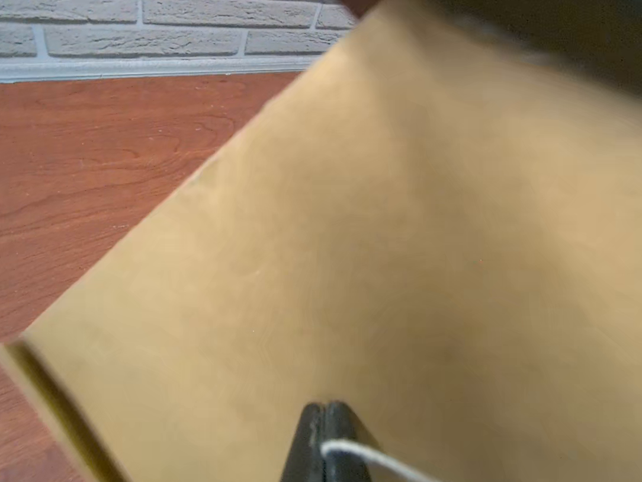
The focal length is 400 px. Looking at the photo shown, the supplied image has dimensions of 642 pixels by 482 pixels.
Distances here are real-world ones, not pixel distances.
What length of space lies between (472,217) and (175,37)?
0.56m

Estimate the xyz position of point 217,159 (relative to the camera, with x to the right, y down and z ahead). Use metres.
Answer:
(-0.024, -0.018, 0.091)

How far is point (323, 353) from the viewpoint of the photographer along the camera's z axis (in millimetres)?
98

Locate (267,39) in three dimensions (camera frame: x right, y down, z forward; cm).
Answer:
(-8.2, -29.2, 59.6)

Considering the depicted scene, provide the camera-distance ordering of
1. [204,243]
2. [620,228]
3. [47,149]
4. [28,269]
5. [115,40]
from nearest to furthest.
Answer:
[620,228] < [204,243] < [28,269] < [47,149] < [115,40]

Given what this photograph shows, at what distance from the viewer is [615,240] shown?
0.247 feet

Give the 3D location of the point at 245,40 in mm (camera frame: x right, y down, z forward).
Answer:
(-114, -283, 579)

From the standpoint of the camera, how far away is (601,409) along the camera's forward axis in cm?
8.5

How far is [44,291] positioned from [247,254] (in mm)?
299

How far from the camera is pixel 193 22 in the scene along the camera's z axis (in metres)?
0.52

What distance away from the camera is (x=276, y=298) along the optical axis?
3.83 inches

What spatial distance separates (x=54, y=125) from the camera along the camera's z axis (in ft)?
1.28

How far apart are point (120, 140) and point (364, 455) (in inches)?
16.15

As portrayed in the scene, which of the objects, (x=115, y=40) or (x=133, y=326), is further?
(x=115, y=40)

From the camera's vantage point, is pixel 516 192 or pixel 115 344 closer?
pixel 516 192

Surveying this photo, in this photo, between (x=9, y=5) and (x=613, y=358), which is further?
(x=9, y=5)

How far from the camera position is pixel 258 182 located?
0.09 meters

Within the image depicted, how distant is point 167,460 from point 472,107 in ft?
0.36

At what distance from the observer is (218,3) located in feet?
1.68

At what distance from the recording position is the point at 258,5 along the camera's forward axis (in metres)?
0.54

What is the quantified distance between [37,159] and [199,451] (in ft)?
1.21

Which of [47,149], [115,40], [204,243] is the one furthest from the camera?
[115,40]

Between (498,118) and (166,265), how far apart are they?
0.266ft
